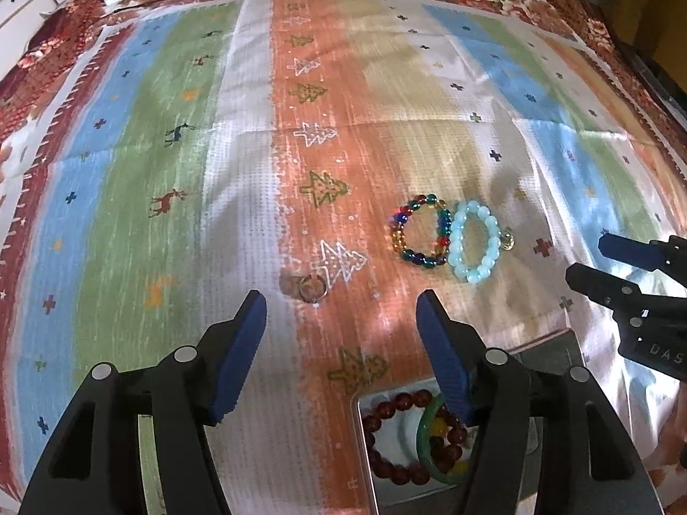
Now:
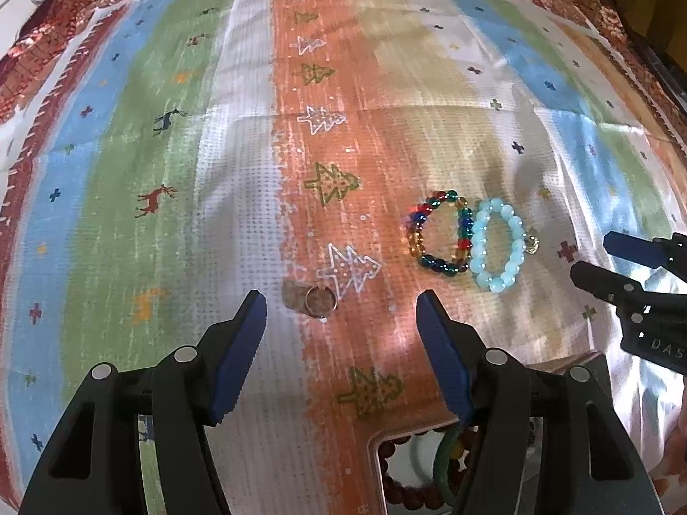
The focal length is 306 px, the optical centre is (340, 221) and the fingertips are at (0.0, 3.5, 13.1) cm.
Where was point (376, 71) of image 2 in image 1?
[364, 89]
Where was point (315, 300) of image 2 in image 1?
[308, 288]
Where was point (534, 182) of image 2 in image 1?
[510, 185]
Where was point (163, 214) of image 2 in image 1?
[174, 214]
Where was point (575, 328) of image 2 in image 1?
[552, 316]
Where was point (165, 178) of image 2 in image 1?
[176, 183]
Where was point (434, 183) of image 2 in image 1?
[416, 188]
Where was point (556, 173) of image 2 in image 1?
[532, 177]
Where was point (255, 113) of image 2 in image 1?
[256, 128]
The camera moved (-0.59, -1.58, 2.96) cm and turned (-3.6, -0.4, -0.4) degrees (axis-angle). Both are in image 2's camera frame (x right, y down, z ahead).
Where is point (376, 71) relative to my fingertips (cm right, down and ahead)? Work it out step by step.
Match in image 1: (364, 89)
Lens distortion: too large to triangulate
Estimated depth: about 29.4 cm
Right of the camera: about 3.8 cm
Down from the camera: about -15.8 cm
From the fingertips = (right, down, depth) - fingertips = (3.8, -15.8, 29.4) - (0.0, 3.5, 13.1) = (3.8, -19.3, 16.3) cm
If I closed now, would that point be between the fingertips? no
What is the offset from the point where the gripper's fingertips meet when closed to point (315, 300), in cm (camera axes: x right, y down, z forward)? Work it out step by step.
Match in image 1: (308, 288)
Lens distortion: small
Without the rotation = (308, 288) rotated by (3.6, 0.4, 0.4) degrees = (310, 268)
Disparity in y = 268 - 300 = -32 px
Pixels from centre = 268 - 221 = 47 px
Depth = (focal length * move down - pixels from centre * move ahead) / disparity = (306 * (-1.58) - 47 * 2.96) / (-32) = (-483.48 - 139.12) / (-32) = -622.6 / (-32) = 19.5 cm
Right of the camera = (x - centre x) * depth / focal length = (315 - 340) * 19.5 / 306 = -1.6 cm
Down from the camera = (y - centre y) * depth / focal length = (300 - 221) * 19.5 / 306 = 5.0 cm
From the fingertips = (right, down, depth) - fingertips = (-1.6, 5.0, 19.5) - (0.0, 3.5, 13.1) = (-1.6, 1.5, 6.4) cm
If I closed now, would that point be between the fingertips? no
